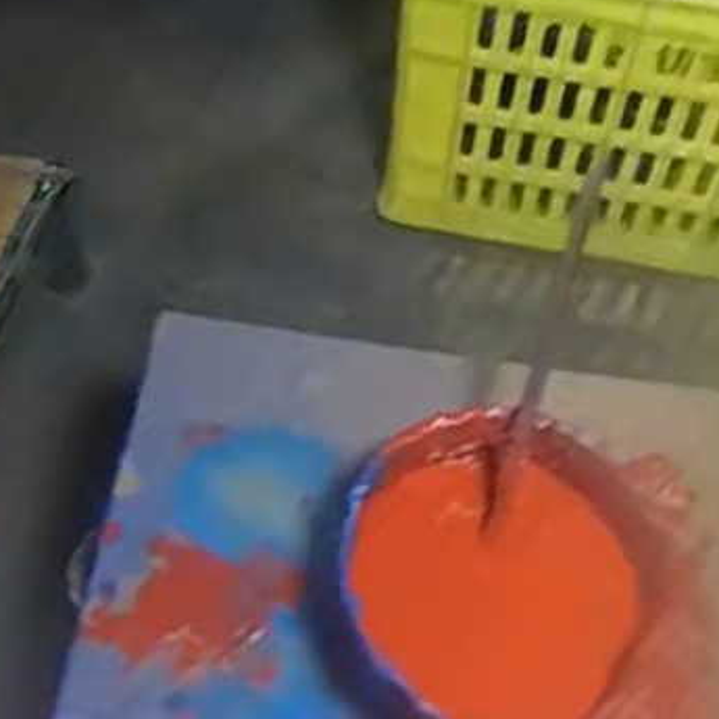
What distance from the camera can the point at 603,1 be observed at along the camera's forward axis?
0.949 m

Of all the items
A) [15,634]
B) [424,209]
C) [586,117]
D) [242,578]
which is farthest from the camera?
[424,209]

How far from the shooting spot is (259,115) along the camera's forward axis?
138.4 centimetres

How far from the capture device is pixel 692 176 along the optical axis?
107.7 centimetres

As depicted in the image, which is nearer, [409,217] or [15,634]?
[15,634]

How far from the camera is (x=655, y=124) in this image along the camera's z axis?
104.2 cm

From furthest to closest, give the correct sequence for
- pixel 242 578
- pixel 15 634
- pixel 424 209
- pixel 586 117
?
pixel 424 209 → pixel 586 117 → pixel 15 634 → pixel 242 578

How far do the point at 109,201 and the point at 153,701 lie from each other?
0.728 m

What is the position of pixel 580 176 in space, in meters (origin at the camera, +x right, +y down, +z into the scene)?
(0.200, -0.166, 1.109)

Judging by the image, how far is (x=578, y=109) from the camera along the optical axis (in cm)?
104.0

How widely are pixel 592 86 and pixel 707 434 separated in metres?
0.396

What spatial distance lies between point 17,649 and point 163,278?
1.264 ft

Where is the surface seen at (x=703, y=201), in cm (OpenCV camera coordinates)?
(30.8, -14.2, 109.9)

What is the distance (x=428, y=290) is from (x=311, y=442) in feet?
1.472

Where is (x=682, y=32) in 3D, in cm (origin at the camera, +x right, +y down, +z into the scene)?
(25.2, -25.5, 95.7)

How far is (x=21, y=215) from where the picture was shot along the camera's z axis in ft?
3.270

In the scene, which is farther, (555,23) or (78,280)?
(78,280)

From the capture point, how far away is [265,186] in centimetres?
119.0

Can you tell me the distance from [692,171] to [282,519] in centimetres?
56.5

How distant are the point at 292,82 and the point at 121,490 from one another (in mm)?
792

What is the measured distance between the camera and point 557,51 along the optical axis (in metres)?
0.989

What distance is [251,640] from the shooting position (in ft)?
2.187

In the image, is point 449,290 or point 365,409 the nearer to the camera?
point 365,409
